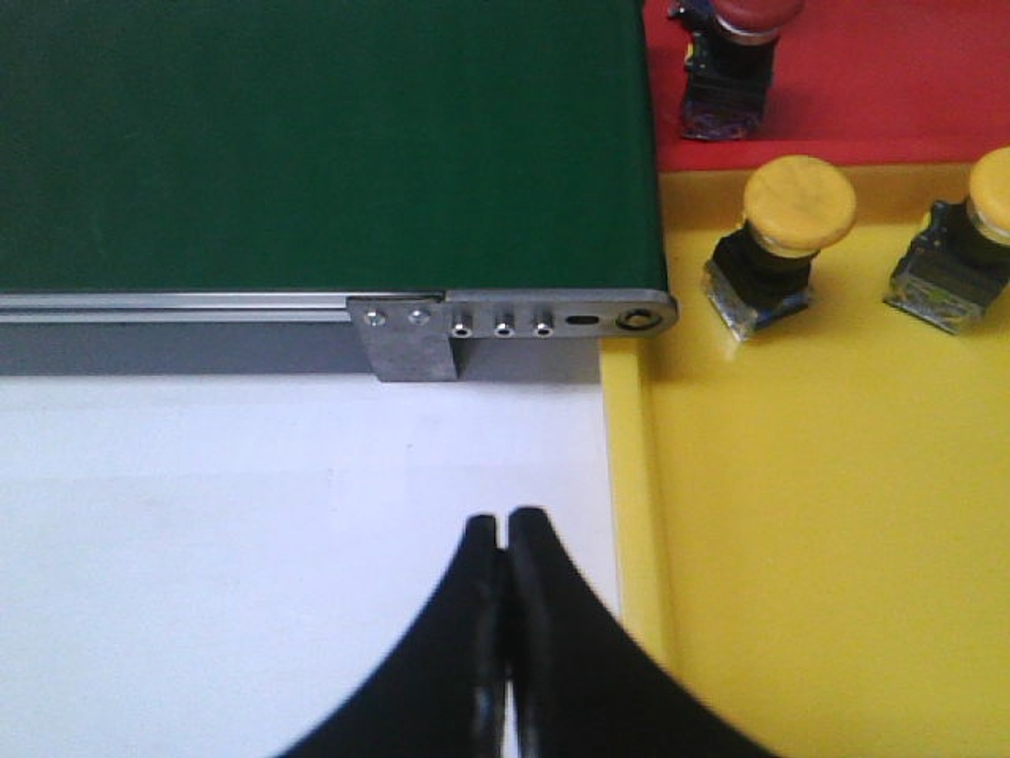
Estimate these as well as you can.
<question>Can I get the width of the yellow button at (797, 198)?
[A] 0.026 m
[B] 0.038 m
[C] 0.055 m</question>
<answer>B</answer>
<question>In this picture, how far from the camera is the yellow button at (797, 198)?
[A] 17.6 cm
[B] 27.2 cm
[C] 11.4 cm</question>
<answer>B</answer>
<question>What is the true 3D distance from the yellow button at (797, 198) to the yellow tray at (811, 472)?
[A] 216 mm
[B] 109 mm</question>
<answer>B</answer>
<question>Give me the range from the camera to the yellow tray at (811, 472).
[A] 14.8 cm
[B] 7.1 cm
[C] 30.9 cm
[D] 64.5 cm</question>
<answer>C</answer>
